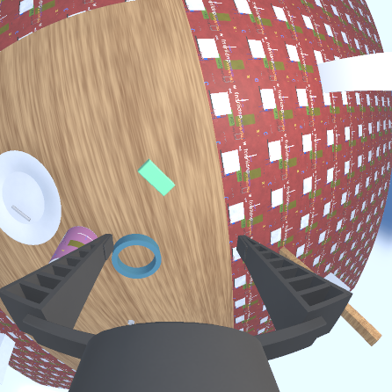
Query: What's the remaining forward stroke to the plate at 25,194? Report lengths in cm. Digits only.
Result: 13.8
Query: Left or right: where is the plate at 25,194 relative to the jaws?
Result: left
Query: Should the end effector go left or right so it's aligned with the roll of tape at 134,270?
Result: left
